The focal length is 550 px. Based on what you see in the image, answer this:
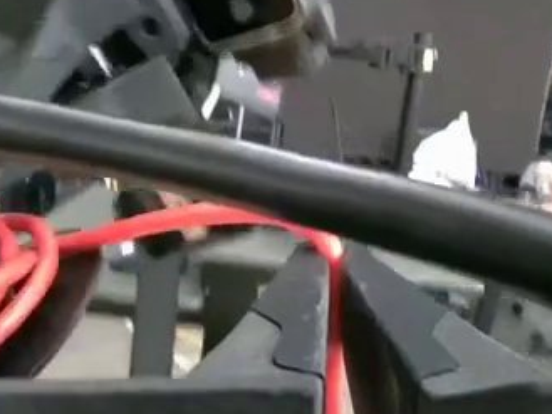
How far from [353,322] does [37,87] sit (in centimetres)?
11.1

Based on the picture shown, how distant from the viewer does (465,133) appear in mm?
3159

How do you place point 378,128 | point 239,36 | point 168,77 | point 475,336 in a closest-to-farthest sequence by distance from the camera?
point 475,336 → point 168,77 → point 239,36 → point 378,128

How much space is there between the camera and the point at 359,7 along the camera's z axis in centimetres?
316.6

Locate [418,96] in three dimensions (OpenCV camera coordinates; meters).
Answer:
(0.343, -0.267, 1.281)

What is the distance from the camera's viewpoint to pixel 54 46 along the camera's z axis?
0.15 meters

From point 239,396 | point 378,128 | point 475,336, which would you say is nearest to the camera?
point 239,396

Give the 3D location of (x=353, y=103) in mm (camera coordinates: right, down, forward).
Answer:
(454, -614, 3145)

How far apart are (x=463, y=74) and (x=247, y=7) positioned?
10.890ft

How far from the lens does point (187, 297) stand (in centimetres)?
85.4

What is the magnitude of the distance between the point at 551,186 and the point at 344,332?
7.966ft

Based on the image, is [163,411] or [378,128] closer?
[163,411]

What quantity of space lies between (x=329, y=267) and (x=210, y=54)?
0.14 metres

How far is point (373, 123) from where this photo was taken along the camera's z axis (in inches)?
124.80

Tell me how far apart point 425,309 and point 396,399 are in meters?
0.01

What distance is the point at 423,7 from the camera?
3138mm

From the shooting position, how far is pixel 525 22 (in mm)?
3149

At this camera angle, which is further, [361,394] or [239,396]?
[361,394]

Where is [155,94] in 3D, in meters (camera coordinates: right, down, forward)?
(-0.040, -0.037, 0.177)

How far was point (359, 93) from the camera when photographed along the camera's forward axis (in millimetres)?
3125

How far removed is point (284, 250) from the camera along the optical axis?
0.86 meters

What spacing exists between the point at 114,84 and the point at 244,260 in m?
0.65

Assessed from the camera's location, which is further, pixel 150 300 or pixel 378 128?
pixel 378 128
